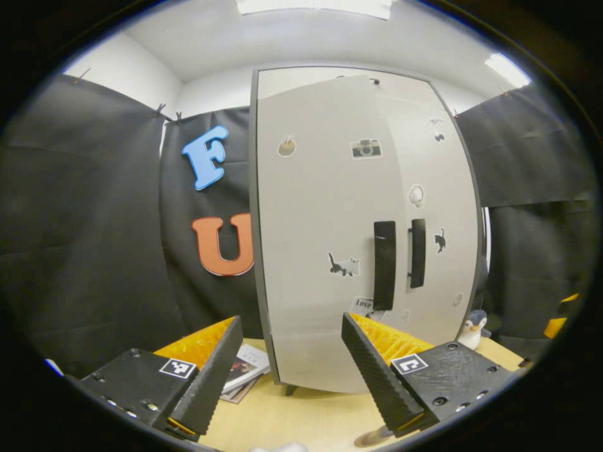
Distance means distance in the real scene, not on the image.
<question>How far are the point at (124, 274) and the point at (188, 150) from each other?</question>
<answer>about 750 mm</answer>
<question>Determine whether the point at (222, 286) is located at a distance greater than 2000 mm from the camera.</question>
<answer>nope</answer>
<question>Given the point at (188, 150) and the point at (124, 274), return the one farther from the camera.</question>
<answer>the point at (188, 150)</answer>
